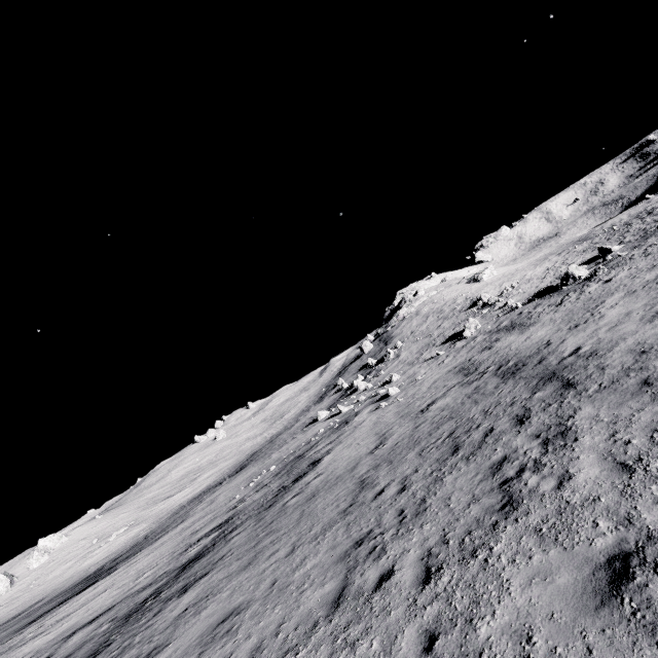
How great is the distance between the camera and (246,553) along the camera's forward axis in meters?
12.6

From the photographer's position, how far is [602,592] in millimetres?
4195

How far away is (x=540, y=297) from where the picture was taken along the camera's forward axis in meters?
31.6

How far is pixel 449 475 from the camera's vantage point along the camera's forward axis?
30.8 ft

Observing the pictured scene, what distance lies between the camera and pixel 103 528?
169 feet

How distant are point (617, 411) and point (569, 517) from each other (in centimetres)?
365

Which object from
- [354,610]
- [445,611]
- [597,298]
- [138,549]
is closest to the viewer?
[445,611]

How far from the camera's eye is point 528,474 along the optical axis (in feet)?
24.2

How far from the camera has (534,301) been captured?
31531 millimetres

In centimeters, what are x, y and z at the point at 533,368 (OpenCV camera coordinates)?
(876, 170, 1412)

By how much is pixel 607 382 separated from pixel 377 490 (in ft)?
25.0

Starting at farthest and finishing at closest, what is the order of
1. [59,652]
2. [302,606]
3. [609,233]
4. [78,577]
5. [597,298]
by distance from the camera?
[609,233] > [78,577] > [597,298] > [59,652] > [302,606]

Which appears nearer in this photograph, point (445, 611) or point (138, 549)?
point (445, 611)

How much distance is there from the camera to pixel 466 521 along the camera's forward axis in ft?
23.1

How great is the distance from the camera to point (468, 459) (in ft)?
31.9

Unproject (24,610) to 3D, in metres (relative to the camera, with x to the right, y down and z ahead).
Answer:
(-32.11, 29.62, 34.66)

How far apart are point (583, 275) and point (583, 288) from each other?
5.91 metres

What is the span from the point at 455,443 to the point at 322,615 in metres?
6.63

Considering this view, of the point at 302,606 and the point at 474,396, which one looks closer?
the point at 302,606

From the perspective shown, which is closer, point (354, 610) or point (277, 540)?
point (354, 610)

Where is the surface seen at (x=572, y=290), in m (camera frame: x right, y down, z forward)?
(19.31, -3.06, 26.12)

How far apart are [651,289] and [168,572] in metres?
26.5

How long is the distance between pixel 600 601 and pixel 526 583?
994 millimetres
